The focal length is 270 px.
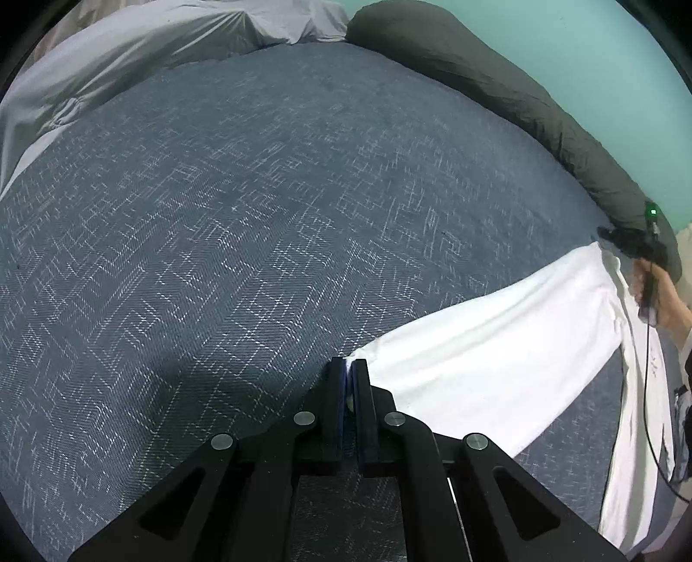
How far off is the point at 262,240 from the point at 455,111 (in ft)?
1.367

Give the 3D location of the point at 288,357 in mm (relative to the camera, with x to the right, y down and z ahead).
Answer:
(-26, 28, 114)

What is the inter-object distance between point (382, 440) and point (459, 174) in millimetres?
244

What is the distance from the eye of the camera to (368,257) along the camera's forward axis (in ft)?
0.480

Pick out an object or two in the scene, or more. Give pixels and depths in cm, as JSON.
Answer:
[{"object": "dark bolster", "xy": [497, 86], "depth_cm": 40.0}]

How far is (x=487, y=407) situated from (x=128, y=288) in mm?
197

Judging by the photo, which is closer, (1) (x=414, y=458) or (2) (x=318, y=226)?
(1) (x=414, y=458)

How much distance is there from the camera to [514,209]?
233 mm

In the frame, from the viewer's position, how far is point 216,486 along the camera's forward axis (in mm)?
48

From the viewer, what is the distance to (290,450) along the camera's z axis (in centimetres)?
6.4

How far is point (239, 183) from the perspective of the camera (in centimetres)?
14.7

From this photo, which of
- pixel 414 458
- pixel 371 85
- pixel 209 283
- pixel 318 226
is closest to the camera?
pixel 414 458

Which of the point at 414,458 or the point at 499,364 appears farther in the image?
the point at 499,364

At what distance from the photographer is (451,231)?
178 mm

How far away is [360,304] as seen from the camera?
0.132 metres

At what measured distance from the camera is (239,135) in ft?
0.554

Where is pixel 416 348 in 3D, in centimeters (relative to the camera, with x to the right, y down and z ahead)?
(3.3, 2.6, 12.5)

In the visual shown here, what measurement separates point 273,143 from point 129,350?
16.8 cm
